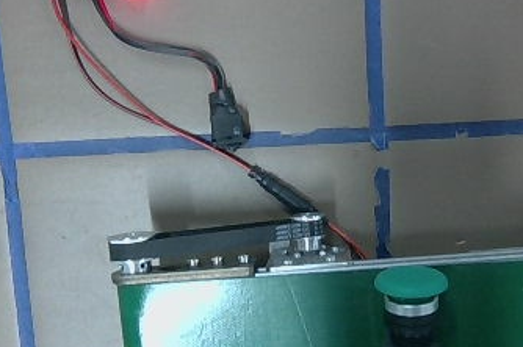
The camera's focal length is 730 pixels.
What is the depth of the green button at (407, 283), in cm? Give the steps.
Actual size: about 3.9 cm
Edge pixels: (375, 283), (447, 283)
Size in pixels = 447 - 375 = 72 px
Distance = focal length * actual size / size in pixels = 730 * 3.9 / 72 = 39.5 cm
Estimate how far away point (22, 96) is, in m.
0.462
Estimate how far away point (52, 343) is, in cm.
49.0
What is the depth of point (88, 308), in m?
0.485
